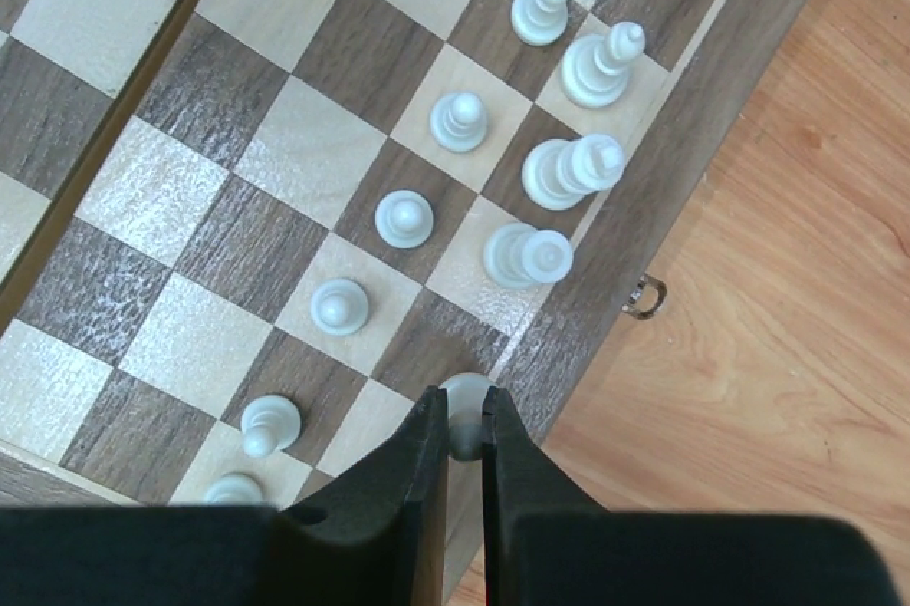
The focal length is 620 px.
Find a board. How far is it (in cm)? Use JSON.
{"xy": [158, 332], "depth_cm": 16.5}
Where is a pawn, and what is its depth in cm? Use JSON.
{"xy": [460, 112], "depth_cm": 15.3}
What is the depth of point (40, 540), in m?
0.033
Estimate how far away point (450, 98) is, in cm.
16.5
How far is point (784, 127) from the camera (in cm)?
21.6
